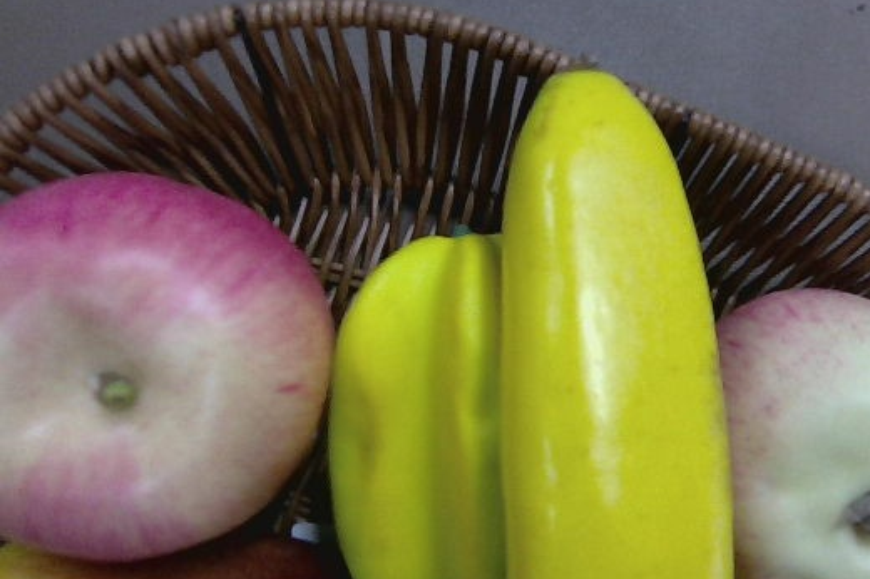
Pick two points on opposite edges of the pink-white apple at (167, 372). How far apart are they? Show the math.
Actual span: about 7.5 cm
Edge pixels: (167, 179), (167, 551)
Span in the image = 551 - 179 = 372 px
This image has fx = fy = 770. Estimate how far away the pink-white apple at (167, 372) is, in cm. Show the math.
Depth = focal length * actual span / span in the image = 770 * 7.5 / 372 = 15.5 cm
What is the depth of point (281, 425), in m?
0.157
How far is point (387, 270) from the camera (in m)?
0.154
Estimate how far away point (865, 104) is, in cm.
23.4
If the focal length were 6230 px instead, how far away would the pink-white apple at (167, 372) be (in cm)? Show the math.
Depth = focal length * actual span / span in the image = 6230 * 7.5 / 372 = 125.6 cm
